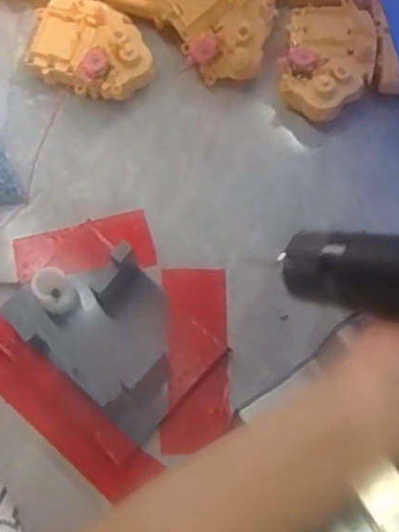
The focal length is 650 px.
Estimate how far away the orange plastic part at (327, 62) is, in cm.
51.9
